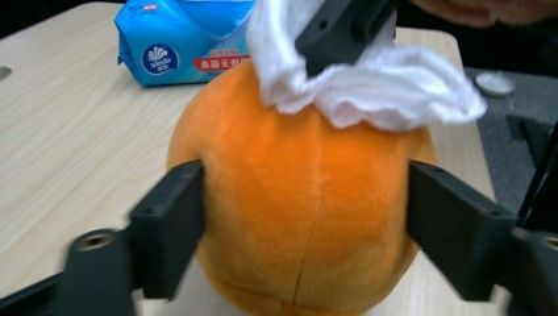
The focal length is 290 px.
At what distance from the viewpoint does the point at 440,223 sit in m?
0.077

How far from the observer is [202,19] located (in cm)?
26.0

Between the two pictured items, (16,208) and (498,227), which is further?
(16,208)

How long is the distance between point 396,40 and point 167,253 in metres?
0.379

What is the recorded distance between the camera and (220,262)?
0.281 feet

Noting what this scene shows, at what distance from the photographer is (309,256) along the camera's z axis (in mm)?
74

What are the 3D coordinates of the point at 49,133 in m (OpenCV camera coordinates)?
(-0.205, -0.022, 0.253)

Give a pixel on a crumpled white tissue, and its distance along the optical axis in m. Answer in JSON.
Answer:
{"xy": [395, 84], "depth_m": 0.089}

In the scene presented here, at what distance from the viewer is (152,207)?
6.4 centimetres

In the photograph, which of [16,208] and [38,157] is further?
[38,157]

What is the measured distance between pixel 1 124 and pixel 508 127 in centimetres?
151.4

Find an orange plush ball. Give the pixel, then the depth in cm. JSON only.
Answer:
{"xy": [309, 198], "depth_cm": 7.3}

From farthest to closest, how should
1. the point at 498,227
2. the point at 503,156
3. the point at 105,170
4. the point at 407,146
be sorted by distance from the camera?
the point at 503,156, the point at 105,170, the point at 407,146, the point at 498,227

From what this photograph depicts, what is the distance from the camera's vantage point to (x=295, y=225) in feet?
0.251

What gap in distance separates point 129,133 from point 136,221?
215mm

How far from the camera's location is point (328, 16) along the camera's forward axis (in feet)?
0.275

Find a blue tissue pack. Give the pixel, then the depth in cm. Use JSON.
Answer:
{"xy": [183, 40], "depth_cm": 26.4}

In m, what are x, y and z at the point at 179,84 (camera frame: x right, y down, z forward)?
(-0.105, -0.077, 0.301)

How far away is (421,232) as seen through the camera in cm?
8.5
